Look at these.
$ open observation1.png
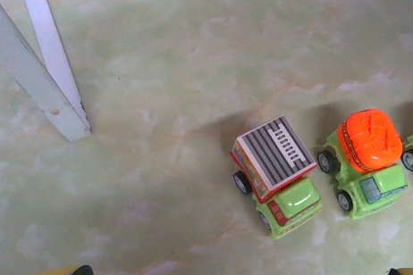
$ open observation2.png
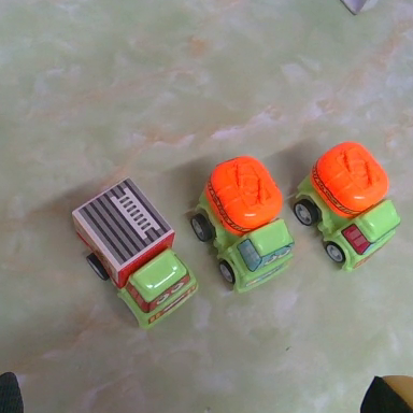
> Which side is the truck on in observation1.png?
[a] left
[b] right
b
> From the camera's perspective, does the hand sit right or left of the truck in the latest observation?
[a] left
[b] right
b
